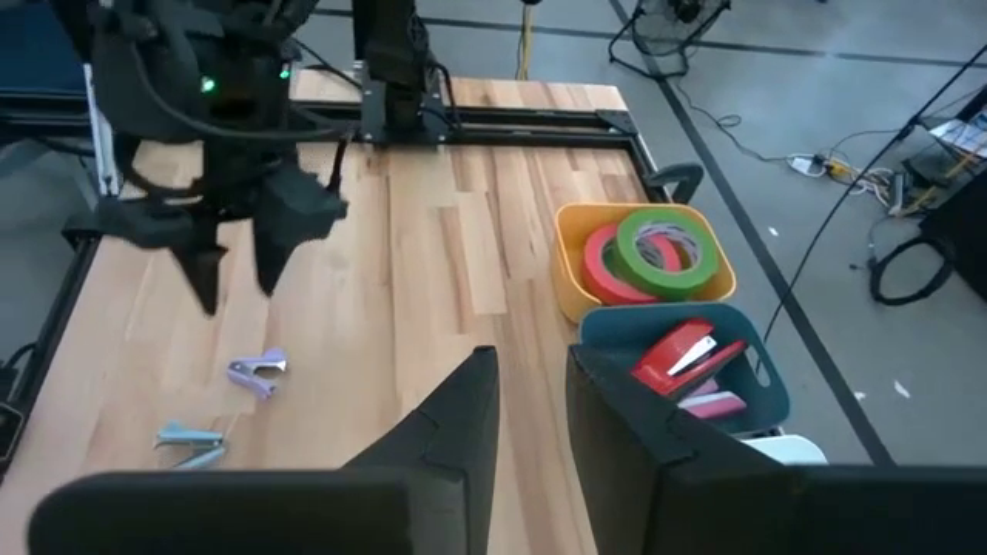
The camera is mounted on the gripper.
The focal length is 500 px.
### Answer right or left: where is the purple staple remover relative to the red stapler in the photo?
left

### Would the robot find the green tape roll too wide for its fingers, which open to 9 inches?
no

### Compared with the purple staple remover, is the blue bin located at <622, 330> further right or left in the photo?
right

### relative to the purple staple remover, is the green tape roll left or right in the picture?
right

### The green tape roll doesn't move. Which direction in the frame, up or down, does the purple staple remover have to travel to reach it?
up

